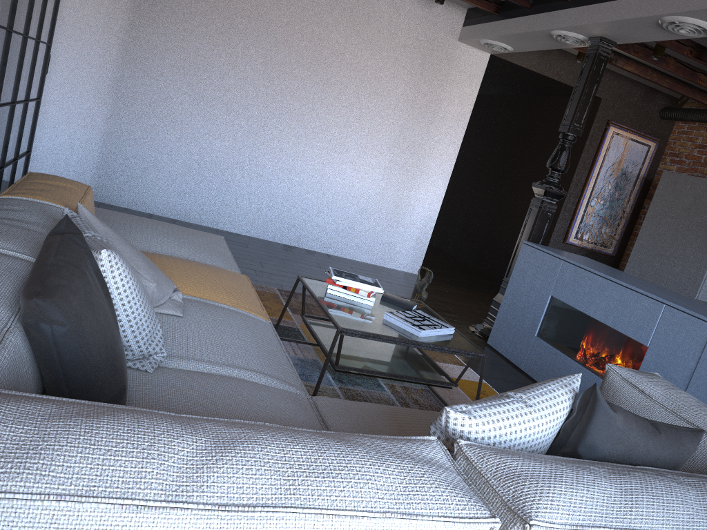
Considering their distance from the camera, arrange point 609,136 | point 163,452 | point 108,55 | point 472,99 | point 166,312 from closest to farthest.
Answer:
1. point 163,452
2. point 166,312
3. point 108,55
4. point 472,99
5. point 609,136

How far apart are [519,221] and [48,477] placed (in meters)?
7.48

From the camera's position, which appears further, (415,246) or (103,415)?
(415,246)

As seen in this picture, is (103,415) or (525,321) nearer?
(103,415)

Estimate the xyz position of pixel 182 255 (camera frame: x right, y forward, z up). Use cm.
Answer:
(-87, 312, 7)

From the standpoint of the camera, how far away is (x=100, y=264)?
1.51 m

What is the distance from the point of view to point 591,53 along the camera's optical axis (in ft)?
14.8

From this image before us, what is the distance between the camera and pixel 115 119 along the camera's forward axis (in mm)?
5376

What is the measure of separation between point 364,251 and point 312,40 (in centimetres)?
215

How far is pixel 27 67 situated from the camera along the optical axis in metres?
3.66

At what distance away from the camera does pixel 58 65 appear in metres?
5.13

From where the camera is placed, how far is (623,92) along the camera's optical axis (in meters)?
6.89

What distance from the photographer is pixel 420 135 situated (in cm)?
629

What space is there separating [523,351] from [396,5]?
140 inches

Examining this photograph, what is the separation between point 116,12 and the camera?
203 inches

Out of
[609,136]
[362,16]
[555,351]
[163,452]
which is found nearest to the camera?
[163,452]

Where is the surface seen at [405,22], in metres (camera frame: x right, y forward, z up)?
(0.50, 5.92, 2.38)

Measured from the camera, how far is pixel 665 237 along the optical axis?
20.2 ft

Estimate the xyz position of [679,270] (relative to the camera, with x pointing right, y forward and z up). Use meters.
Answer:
(3.16, 5.93, -0.01)

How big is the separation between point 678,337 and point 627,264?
363cm

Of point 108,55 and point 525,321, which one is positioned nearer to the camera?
point 525,321

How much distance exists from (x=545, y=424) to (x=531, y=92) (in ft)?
23.5

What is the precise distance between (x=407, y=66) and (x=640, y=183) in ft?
10.7
